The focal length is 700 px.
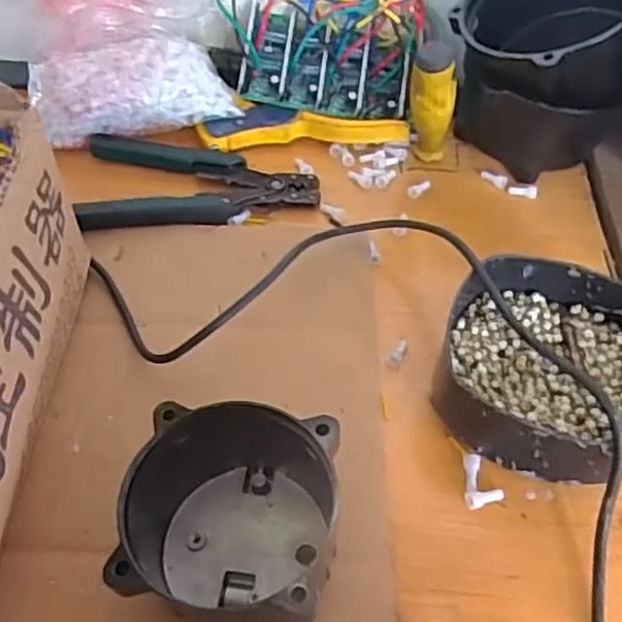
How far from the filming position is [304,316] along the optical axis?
1.467ft

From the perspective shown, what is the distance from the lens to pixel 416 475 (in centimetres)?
38.8

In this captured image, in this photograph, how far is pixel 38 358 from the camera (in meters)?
0.341

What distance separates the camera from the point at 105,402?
40.7 cm

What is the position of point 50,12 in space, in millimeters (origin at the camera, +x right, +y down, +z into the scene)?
(-203, -233, 528)

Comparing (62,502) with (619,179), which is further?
(619,179)

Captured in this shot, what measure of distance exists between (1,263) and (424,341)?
0.261m

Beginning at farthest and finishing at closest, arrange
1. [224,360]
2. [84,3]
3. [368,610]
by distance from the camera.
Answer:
1. [84,3]
2. [224,360]
3. [368,610]

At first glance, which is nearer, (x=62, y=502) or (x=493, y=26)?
(x=62, y=502)

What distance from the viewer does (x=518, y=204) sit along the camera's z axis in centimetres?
53.9

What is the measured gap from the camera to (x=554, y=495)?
38.9cm

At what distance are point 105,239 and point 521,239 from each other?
0.977 ft

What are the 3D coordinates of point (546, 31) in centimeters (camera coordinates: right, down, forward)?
(18.9, -22.6, 58.1)

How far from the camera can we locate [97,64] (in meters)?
0.538

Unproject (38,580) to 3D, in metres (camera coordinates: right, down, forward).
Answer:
(-0.137, 0.136, 0.341)

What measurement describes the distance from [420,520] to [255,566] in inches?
3.59

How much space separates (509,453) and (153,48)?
402mm

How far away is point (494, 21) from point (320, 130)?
0.171 m

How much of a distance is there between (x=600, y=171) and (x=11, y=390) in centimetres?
47.1

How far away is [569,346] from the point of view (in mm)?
419

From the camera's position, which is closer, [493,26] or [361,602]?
[361,602]

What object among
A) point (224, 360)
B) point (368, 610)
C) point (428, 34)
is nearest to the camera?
point (368, 610)

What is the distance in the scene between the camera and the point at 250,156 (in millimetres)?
559
